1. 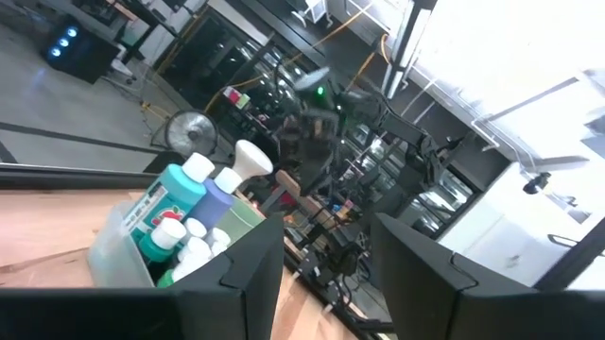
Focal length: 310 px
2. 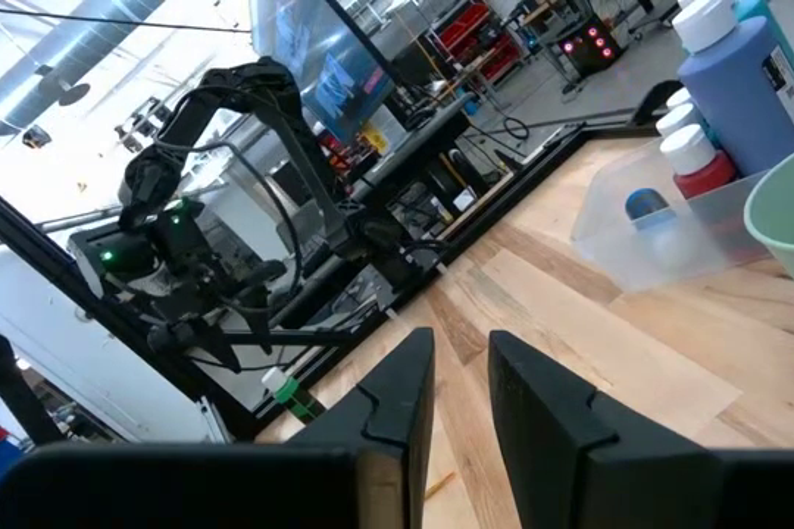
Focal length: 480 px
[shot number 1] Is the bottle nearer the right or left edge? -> left
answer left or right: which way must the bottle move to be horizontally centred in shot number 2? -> left
